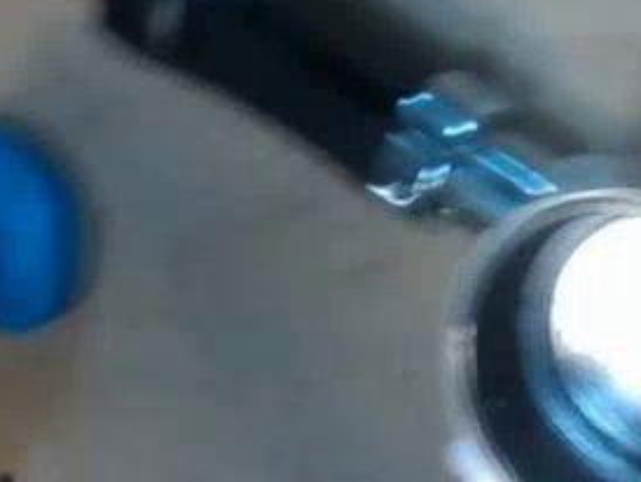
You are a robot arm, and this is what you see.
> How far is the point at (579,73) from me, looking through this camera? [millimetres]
About 236 mm
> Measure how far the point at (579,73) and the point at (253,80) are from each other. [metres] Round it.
About 0.06 m
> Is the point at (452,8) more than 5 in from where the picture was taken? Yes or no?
Yes
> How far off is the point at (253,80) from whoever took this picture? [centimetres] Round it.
About 25 cm
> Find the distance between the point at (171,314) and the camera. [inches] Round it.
About 13 in
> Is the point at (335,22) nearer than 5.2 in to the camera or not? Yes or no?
No
